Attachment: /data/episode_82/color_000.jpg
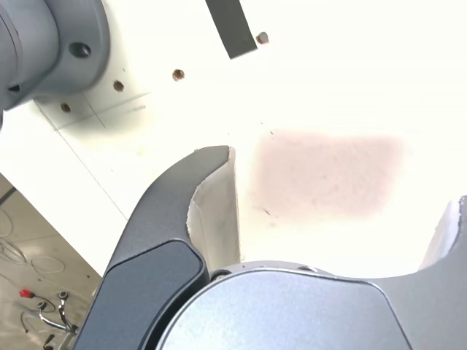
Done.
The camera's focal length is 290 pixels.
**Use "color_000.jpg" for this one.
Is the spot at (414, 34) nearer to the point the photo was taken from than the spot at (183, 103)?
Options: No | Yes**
Yes

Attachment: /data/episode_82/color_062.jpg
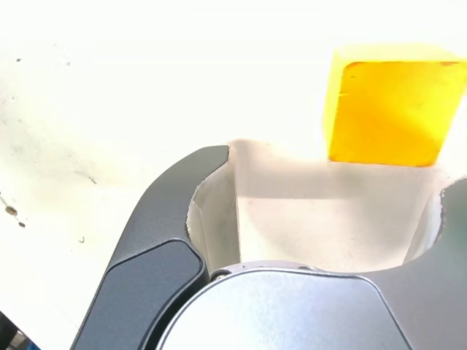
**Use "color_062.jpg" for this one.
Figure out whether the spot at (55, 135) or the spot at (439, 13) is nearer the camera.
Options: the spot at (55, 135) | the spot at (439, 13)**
the spot at (439, 13)

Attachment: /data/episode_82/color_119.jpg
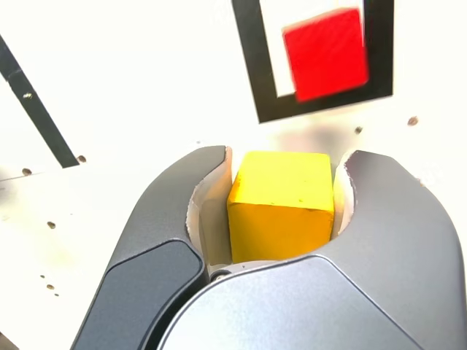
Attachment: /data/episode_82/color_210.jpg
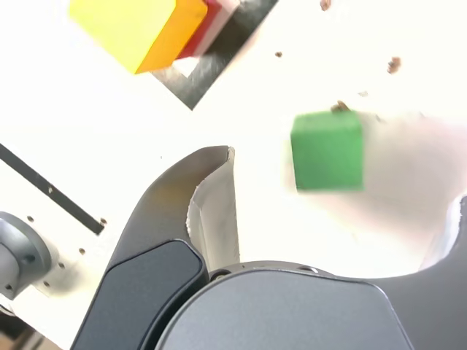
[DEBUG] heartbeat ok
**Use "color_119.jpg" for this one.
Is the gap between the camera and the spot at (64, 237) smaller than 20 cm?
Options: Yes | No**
No

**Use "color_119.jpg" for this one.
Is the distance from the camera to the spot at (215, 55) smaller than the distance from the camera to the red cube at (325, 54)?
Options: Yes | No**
No

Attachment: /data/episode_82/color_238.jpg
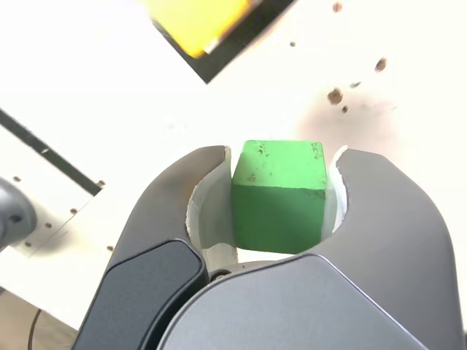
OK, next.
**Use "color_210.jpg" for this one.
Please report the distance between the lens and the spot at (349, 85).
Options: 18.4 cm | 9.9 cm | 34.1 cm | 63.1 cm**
18.4 cm

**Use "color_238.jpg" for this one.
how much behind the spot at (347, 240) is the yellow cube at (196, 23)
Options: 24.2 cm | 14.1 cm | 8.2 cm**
8.2 cm

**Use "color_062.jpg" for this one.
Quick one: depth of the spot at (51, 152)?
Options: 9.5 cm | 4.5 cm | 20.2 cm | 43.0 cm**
20.2 cm

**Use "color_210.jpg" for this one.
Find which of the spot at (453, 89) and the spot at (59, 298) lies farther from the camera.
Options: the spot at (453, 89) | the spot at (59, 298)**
the spot at (59, 298)

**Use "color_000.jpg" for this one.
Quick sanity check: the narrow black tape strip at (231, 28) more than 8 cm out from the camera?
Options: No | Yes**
Yes

